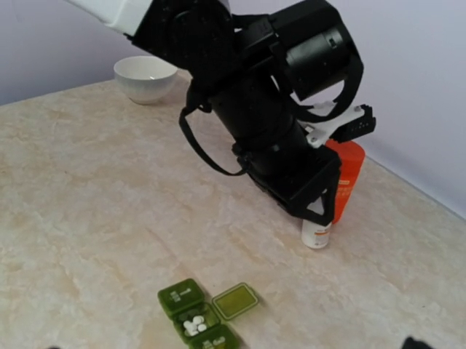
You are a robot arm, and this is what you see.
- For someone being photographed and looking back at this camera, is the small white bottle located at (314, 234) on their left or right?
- left
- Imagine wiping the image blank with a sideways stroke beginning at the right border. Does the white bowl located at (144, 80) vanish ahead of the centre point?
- no
